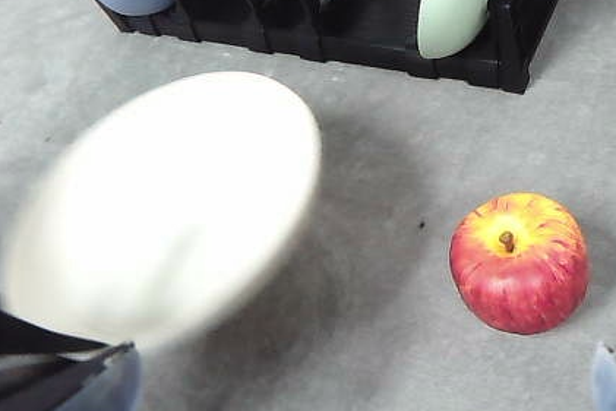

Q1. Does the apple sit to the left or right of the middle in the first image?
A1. right

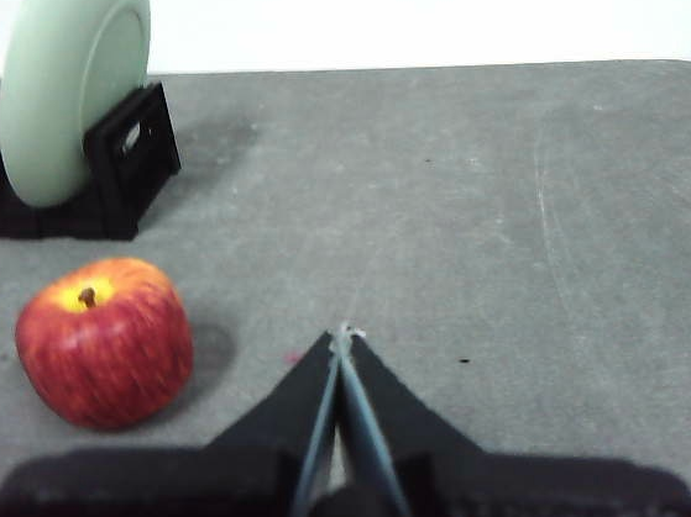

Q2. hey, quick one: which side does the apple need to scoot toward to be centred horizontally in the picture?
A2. right

